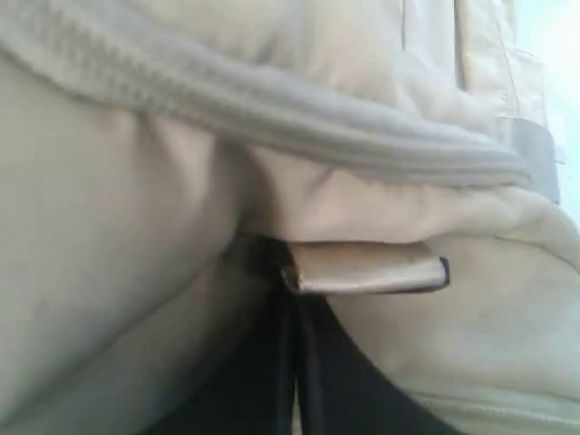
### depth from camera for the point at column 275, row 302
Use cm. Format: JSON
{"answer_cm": 10.3}

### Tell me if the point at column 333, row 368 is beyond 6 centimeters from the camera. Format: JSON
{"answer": true}

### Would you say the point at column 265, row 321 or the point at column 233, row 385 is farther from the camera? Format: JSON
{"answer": "point at column 265, row 321"}

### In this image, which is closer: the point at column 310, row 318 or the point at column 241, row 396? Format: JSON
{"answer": "point at column 241, row 396"}

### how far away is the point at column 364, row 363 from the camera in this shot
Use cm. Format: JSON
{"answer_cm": 7.9}

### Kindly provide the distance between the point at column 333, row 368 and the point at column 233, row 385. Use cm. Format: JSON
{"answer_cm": 1.7}

